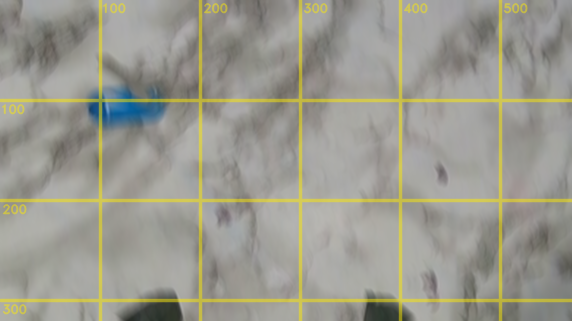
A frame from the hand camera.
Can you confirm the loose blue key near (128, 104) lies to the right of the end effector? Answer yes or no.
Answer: No
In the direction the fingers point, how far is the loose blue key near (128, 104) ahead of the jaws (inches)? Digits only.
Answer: 8.8
